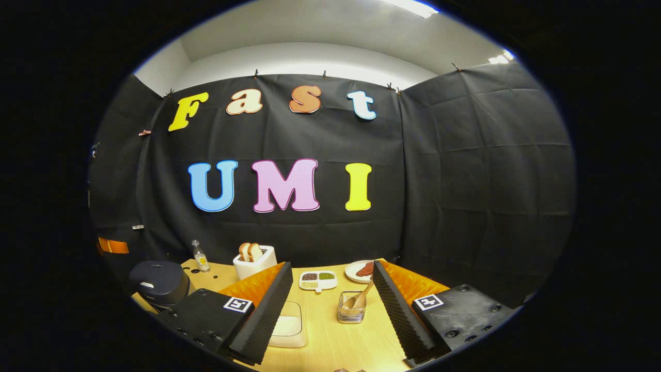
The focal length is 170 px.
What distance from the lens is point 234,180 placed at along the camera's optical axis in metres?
0.80

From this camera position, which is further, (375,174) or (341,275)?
(375,174)

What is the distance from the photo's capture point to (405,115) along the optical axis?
1.11 metres

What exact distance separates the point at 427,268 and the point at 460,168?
76.1cm

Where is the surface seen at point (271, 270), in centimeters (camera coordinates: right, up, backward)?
(-5.0, -7.7, -11.9)

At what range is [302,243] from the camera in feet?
2.93

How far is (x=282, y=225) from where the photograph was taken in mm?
867

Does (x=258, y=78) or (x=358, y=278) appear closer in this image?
(x=358, y=278)

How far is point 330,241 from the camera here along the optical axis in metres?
0.94

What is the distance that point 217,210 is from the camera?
0.77m

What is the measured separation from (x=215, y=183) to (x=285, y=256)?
62.4 centimetres

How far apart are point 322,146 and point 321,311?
913 mm

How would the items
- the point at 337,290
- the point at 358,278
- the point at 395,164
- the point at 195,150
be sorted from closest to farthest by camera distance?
the point at 337,290
the point at 358,278
the point at 195,150
the point at 395,164

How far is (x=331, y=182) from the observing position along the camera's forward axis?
94.8cm

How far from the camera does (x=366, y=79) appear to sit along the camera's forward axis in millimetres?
1052

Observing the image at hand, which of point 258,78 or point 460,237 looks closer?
point 460,237

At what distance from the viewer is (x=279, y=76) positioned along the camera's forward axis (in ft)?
2.77

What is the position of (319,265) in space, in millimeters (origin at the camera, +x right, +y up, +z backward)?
(-68, -516, -913)

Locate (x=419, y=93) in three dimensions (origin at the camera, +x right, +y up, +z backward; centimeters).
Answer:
(72.0, 89.0, -97.8)

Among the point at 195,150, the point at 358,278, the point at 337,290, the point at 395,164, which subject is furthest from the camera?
the point at 395,164

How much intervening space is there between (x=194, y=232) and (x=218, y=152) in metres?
0.57

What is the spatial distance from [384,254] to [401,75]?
1873 mm

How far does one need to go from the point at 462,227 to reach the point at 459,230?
3.2 centimetres
